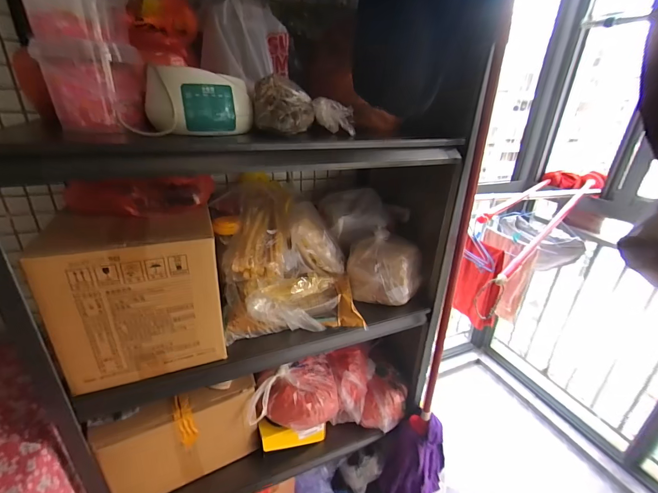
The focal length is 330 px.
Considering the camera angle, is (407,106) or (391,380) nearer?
(407,106)

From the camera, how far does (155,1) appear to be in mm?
636

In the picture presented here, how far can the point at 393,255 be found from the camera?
86.4cm

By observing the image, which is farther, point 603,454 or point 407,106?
point 603,454

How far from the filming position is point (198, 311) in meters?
0.63

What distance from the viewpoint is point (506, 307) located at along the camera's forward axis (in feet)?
4.46

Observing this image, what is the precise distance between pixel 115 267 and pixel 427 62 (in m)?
0.58

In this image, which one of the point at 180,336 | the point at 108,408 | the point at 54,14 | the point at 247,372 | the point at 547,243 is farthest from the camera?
the point at 547,243

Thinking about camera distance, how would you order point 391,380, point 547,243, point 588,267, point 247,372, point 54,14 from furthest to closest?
point 588,267, point 547,243, point 391,380, point 247,372, point 54,14

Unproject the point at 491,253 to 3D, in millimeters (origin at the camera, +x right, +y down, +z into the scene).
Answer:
(554, 24, 1118)

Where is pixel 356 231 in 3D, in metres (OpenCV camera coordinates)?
(0.081, -0.043, 0.972)

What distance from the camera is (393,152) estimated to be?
65.4cm

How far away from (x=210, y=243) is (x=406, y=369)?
0.87 m

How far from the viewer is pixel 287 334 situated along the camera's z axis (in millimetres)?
792

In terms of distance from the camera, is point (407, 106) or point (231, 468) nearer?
point (407, 106)

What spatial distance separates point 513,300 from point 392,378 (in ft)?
1.98

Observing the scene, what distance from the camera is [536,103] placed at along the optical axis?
54.83 inches

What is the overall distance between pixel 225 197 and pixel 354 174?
44.5 cm

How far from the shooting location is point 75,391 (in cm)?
59.5

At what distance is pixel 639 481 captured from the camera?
127.9 cm

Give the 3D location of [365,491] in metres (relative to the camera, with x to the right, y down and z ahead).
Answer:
(0.131, 0.884, 1.180)

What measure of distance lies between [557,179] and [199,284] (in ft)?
4.83

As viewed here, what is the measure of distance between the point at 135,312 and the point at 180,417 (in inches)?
13.84
